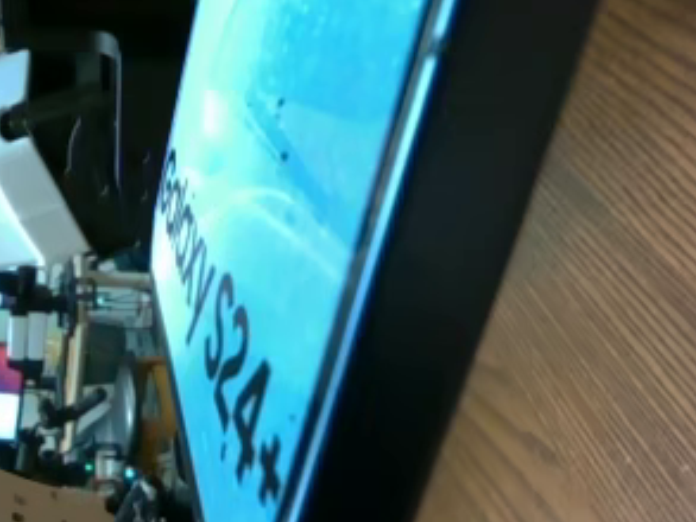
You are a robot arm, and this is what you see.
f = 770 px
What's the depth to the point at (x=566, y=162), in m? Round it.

0.33 metres

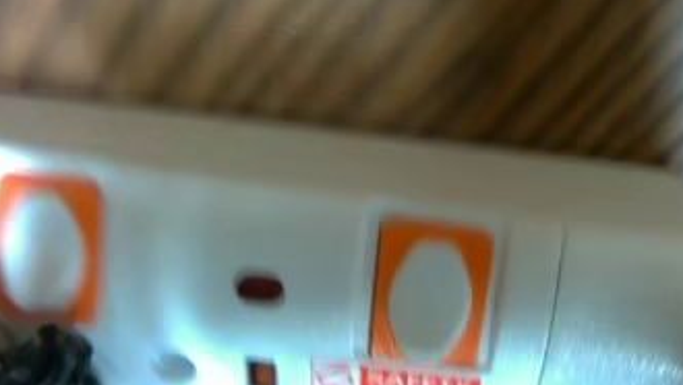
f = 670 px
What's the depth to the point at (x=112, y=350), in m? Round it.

0.11 metres

